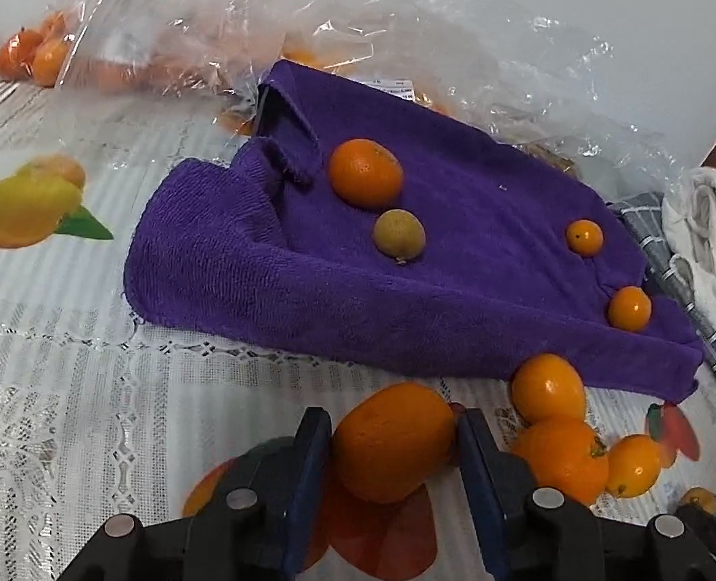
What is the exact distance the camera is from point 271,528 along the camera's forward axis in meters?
0.070

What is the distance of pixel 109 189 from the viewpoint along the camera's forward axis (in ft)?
0.555

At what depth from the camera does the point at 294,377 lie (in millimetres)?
146

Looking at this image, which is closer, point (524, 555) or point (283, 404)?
point (524, 555)

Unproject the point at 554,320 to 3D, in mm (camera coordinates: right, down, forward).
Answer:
(86, 13, 167)

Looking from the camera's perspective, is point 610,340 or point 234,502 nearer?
point 234,502

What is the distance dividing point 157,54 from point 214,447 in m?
0.237

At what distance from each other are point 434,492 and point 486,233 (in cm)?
17.9

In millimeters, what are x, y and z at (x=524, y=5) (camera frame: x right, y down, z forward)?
(166, -306, 337)

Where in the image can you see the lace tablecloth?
(28, 420)

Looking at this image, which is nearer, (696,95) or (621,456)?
(621,456)

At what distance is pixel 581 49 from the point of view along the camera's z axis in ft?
1.024

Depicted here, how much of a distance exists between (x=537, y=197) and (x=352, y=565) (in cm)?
33.2

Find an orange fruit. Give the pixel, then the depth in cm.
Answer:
(390,444), 10.7 cm

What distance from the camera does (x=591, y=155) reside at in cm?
33.3

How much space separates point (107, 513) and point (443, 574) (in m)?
0.106

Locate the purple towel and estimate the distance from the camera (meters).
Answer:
(400, 285), 0.142 meters

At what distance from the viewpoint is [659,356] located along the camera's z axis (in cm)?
20.8

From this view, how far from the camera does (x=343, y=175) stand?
209 millimetres

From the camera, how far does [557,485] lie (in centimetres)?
12.3
